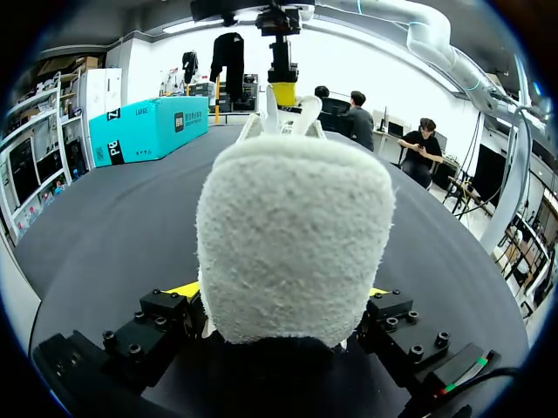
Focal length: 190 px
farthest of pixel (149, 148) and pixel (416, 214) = pixel (149, 148)
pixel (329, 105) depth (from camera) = 145.1 cm
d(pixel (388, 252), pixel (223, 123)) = 333.1 cm
